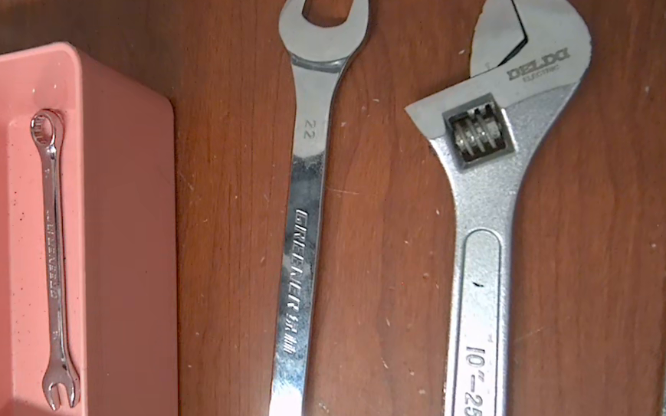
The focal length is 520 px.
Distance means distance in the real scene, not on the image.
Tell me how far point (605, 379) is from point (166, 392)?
0.636ft

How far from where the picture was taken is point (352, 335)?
0.25 m

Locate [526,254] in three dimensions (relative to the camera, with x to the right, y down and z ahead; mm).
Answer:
(73, 17, 227)

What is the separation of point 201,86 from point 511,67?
0.479ft

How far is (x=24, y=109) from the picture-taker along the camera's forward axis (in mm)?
287

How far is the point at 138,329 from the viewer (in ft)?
0.77

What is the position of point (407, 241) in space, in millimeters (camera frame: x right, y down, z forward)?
(30, 14, 240)

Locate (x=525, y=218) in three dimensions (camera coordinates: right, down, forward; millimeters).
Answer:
(72, 4, 226)

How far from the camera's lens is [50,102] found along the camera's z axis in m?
0.28

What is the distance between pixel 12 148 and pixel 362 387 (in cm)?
26.1

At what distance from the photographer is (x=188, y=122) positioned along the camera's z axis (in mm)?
271

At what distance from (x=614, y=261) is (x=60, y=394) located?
0.988 ft

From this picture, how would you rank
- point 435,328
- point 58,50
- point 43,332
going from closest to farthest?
point 58,50 < point 435,328 < point 43,332

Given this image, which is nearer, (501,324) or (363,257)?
(501,324)

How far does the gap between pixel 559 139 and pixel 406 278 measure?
0.08 metres

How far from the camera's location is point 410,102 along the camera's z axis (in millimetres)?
237

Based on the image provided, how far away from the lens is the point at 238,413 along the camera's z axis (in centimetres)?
26.6

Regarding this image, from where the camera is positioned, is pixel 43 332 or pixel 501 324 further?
pixel 43 332

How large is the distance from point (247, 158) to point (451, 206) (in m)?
0.10

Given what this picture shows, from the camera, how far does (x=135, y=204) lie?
0.23 metres

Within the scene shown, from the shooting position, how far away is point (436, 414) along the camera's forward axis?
0.782 ft

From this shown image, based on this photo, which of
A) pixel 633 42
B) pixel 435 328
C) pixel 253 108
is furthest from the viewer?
pixel 253 108

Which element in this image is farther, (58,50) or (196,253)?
(196,253)
